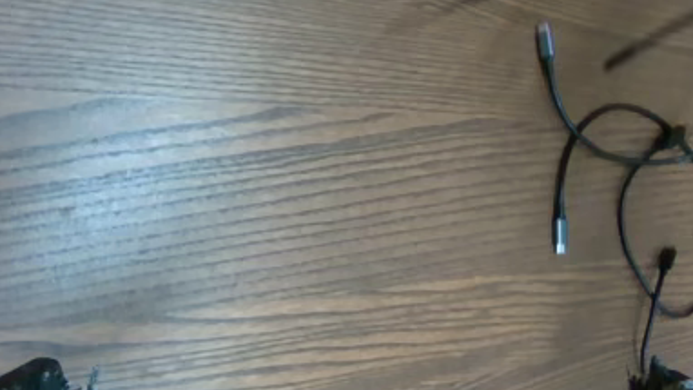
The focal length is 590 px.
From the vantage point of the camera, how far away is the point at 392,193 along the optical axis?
1.335ft

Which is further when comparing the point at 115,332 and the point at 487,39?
the point at 487,39

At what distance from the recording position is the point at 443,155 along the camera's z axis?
431 mm

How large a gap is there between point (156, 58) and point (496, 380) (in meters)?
0.327

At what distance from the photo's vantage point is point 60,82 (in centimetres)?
31.2

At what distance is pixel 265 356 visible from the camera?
0.358m

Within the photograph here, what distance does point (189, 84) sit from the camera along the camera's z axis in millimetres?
344

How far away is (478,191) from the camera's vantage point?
1.457ft

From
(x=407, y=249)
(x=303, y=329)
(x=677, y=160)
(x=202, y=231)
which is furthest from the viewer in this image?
(x=677, y=160)

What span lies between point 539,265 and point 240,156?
0.259 metres

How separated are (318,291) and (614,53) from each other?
360 mm

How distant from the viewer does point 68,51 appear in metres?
0.314

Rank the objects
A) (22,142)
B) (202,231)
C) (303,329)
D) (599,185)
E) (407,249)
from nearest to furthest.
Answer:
(22,142) → (202,231) → (303,329) → (407,249) → (599,185)

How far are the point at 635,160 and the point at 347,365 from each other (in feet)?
1.107

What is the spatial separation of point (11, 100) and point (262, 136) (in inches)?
5.29

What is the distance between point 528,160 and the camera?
0.471 m

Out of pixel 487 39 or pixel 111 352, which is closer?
pixel 111 352

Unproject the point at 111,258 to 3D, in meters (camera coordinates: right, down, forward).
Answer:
(-0.126, 0.034, 0.319)

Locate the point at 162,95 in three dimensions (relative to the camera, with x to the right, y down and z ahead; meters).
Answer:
(-0.104, -0.057, 0.336)

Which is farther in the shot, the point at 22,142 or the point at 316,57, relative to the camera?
the point at 316,57

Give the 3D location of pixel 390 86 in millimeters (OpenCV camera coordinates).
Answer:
(31, -76, 412)

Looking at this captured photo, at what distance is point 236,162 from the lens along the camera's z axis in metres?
0.355

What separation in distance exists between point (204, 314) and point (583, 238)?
324 mm
